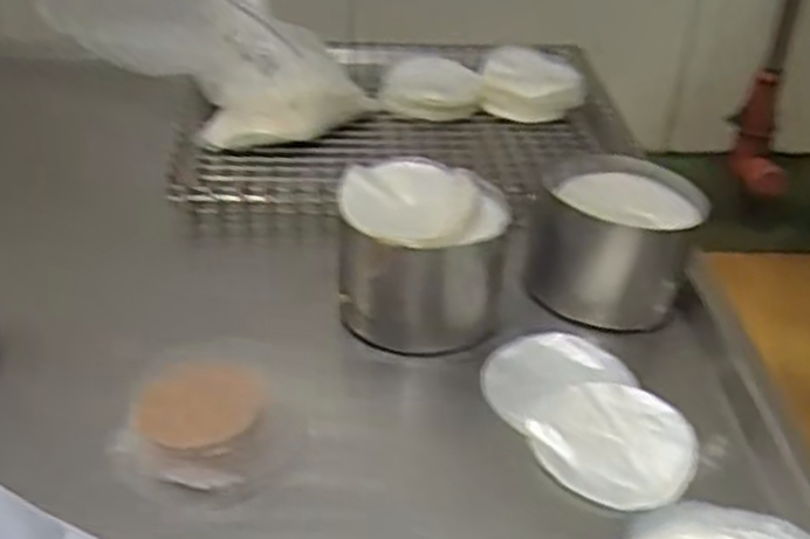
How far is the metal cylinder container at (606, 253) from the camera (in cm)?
81.3
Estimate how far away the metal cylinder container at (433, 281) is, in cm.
74.6
